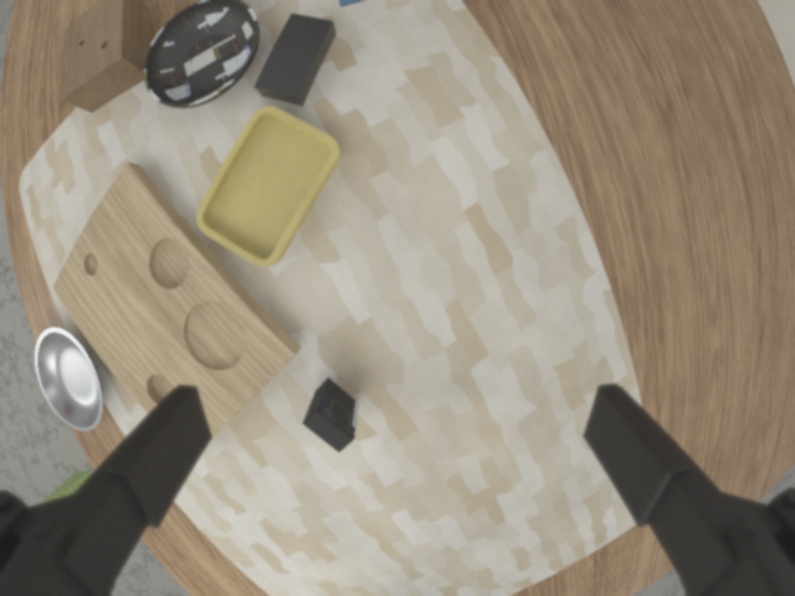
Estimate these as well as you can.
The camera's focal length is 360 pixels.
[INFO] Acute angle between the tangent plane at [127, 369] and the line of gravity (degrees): 90
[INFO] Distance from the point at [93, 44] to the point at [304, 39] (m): 0.166
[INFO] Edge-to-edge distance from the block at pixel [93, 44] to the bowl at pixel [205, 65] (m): 0.010
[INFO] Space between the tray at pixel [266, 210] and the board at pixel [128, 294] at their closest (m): 0.009
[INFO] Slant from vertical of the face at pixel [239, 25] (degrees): 55
